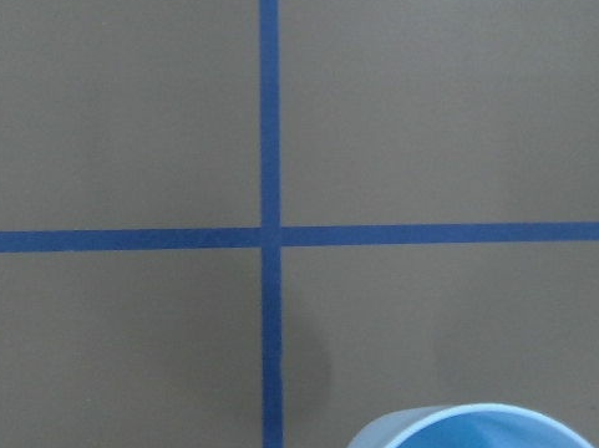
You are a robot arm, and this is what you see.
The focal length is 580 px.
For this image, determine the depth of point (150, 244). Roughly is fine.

About 29 cm

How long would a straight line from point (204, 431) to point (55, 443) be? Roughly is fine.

About 7 cm

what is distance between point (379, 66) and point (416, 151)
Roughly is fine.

About 5 cm

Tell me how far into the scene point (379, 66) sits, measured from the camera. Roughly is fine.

About 31 cm

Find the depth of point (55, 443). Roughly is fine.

About 27 cm

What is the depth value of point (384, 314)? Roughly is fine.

About 29 cm

